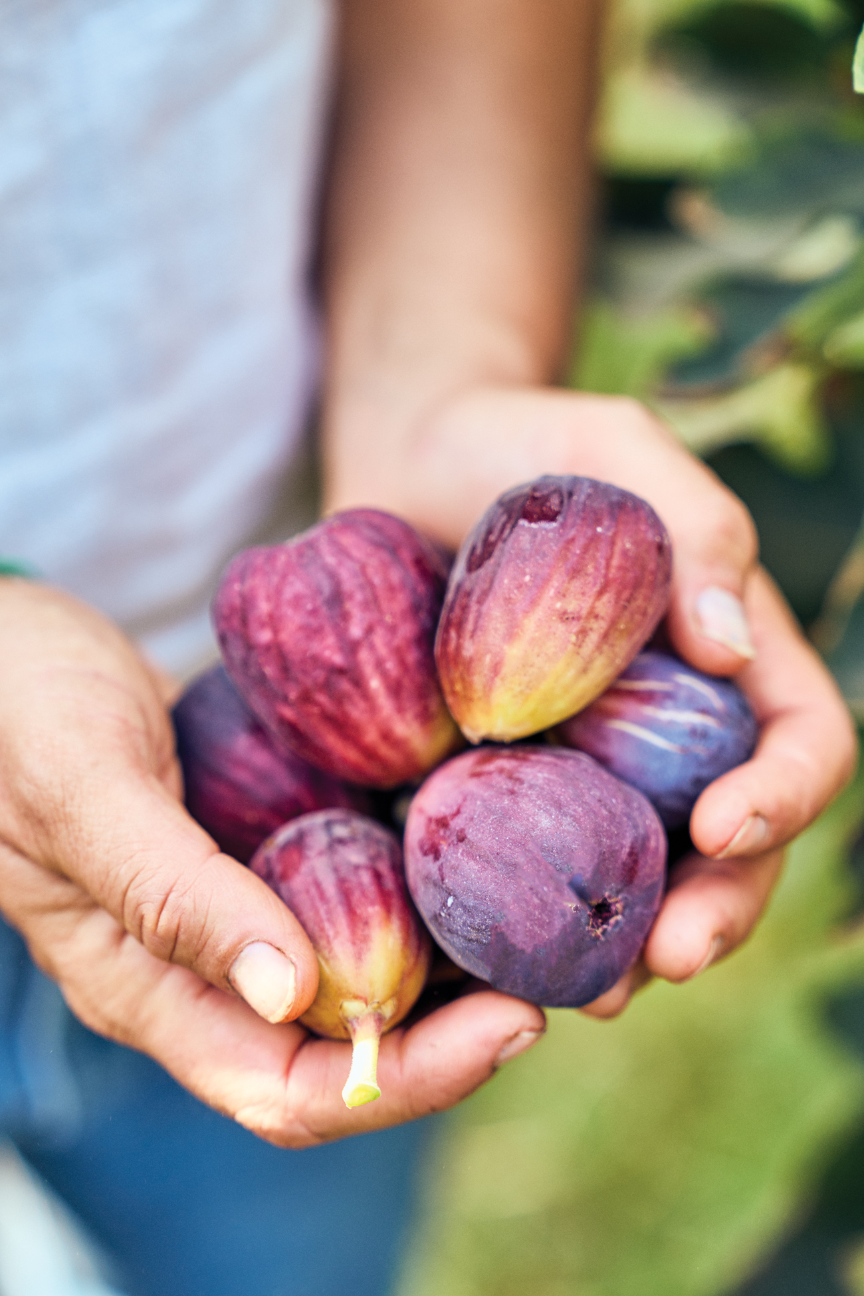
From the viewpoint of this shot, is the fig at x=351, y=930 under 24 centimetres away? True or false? false
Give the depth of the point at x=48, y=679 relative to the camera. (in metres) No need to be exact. 0.39 metres
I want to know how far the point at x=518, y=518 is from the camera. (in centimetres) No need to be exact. 39 centimetres
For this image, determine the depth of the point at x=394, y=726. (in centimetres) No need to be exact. 40 centimetres
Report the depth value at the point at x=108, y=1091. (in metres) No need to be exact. 0.49 metres
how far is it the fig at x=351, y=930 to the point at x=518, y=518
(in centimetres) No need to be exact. 10 centimetres
